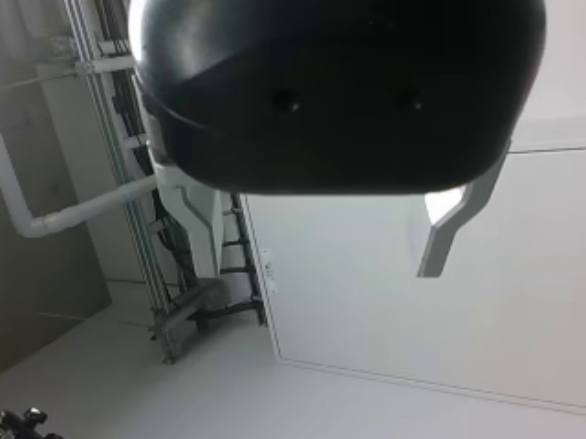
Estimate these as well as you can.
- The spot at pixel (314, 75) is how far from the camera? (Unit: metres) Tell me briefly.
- 0.08m.
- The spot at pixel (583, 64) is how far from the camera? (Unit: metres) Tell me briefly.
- 1.20m.
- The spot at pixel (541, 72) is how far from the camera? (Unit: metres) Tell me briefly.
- 1.25m.
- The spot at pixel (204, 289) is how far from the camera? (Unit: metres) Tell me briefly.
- 2.14m.
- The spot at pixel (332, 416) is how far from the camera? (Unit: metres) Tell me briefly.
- 1.57m.
